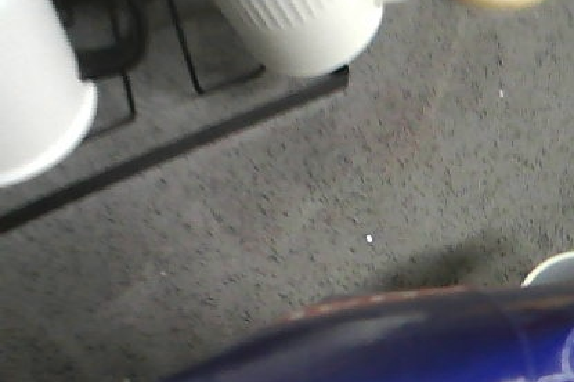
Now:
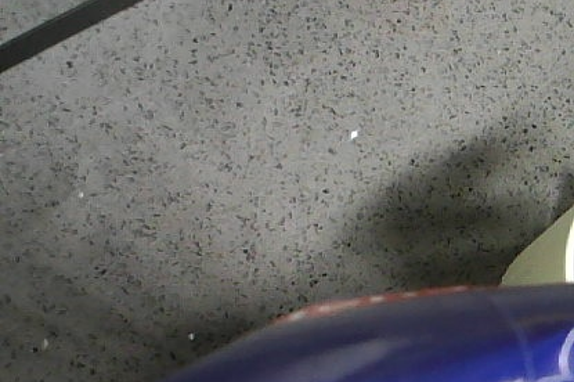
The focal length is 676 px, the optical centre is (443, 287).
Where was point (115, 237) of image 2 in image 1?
[186, 306]
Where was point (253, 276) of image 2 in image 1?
hidden
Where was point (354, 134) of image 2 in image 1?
[369, 238]
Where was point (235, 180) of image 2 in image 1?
[279, 267]
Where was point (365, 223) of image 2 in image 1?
hidden
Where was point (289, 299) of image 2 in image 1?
hidden
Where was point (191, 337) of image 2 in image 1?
out of view
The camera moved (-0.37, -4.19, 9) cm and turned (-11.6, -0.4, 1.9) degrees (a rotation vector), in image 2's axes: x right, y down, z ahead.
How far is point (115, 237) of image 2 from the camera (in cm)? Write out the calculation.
Match in image 1: (186, 306)
Lens distortion: small
With the camera's turn undone = (186, 306) rotated by (11.6, 0.4, -1.9) degrees = (186, 177)
Disparity in x = 186 - 115 = 71 px
Pixels from centre = 186 - 443 = -257 px
Depth = (focal length · move right - pixels from centre · move ahead) / disparity = (676 · (-0.37) - (-257) · 9) / 71 = (-250.12 - (-2313)) / 71 = 2062.88 / 71 = 29.1 cm
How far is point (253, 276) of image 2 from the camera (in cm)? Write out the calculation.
Match in image 1: hidden, so can't triangulate
Estimated depth ≈ 30.0 cm
